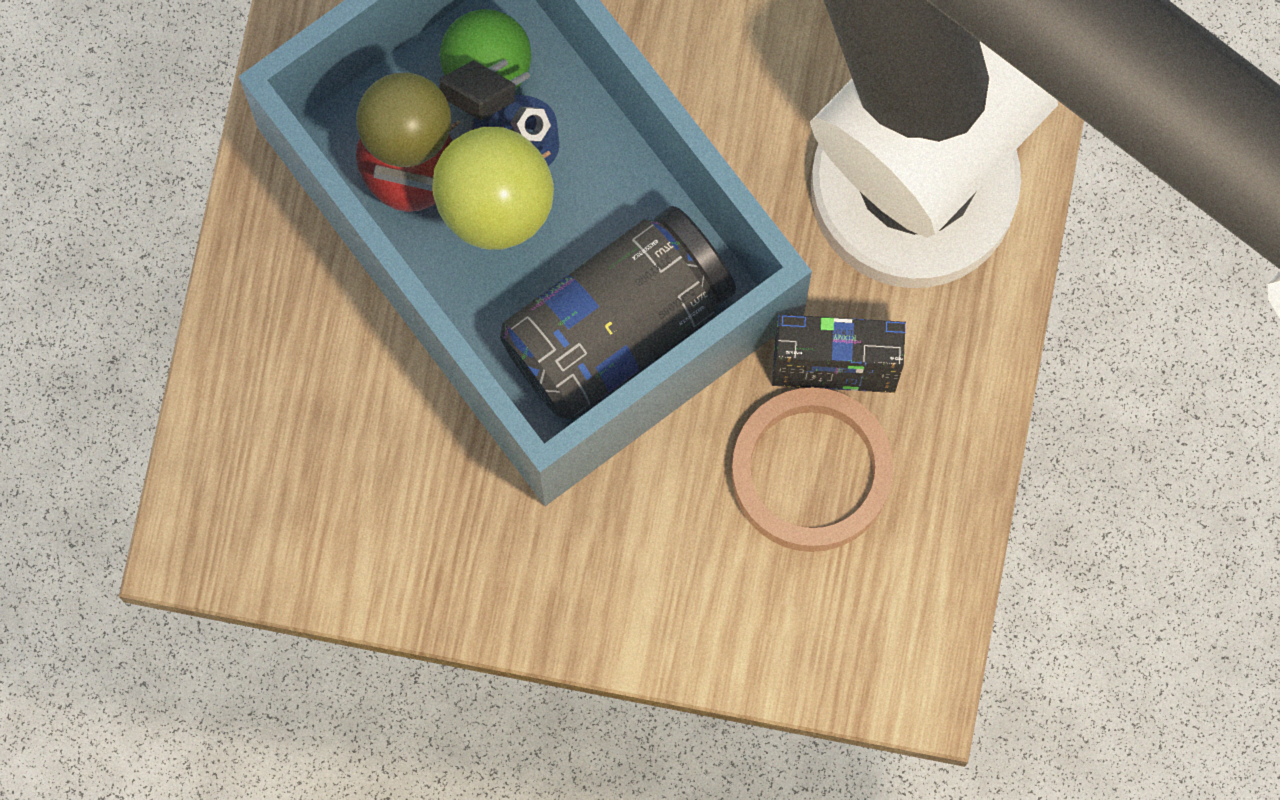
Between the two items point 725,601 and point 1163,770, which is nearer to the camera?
point 725,601

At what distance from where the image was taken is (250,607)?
7.917 feet

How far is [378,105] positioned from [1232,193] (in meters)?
0.57

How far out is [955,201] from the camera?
7.428 ft

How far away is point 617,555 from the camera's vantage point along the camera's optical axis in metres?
2.42

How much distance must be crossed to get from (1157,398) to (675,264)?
3.285 feet

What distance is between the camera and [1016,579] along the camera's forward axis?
325.8 centimetres

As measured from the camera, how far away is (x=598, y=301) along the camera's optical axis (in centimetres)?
237.3

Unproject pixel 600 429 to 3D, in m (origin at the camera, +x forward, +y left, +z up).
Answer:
(2.318, 0.023, -0.017)

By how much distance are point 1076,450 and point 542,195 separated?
1044 millimetres

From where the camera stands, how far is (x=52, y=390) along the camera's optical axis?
329.0 centimetres

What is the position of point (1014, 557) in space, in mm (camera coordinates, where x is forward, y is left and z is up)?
(3261, -309, -130)

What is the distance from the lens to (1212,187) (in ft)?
6.59

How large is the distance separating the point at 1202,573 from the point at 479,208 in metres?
1.12

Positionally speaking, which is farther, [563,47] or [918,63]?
[563,47]

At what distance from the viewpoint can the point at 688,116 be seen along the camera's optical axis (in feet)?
7.71

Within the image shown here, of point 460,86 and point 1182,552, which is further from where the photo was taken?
point 1182,552
